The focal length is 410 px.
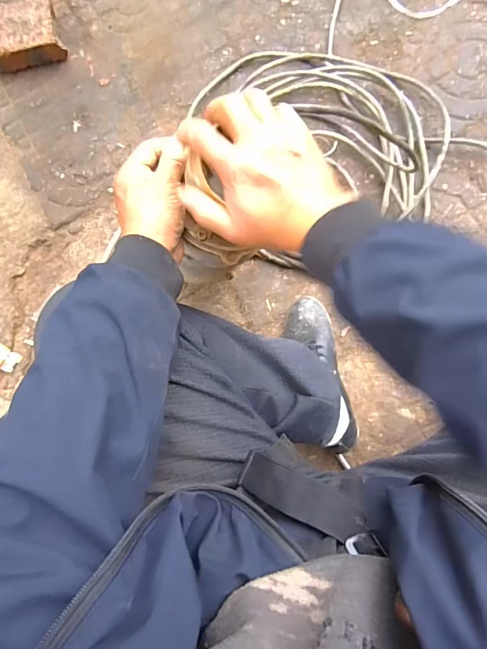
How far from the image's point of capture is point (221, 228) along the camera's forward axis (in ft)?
1.18

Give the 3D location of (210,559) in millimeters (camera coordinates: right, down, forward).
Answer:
(-21, 147, 268)

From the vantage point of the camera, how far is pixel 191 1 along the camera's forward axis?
836 millimetres

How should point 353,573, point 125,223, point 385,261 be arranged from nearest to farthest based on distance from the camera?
1. point 353,573
2. point 385,261
3. point 125,223

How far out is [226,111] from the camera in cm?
34.2

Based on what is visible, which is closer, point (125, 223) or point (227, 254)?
point (125, 223)

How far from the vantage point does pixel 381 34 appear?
814 millimetres

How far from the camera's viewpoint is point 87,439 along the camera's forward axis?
0.27 m

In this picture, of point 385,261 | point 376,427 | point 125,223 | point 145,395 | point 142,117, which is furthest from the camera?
point 142,117

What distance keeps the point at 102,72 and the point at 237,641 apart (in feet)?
3.19

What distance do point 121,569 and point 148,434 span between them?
0.326 feet

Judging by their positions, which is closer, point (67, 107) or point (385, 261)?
point (385, 261)

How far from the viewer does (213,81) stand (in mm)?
809

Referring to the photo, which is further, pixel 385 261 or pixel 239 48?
pixel 239 48

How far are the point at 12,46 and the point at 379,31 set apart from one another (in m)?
0.73

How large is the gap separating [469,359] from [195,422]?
0.870 feet

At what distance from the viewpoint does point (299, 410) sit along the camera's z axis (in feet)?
1.90

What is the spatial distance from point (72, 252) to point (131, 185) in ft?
1.61

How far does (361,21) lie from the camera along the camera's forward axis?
81.8 cm

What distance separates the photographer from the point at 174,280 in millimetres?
393

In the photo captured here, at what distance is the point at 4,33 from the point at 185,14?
1.197 ft

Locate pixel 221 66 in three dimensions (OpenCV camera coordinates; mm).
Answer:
(-46, -530, 826)

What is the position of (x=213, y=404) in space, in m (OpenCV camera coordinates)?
(-0.032, 0.083, 0.441)
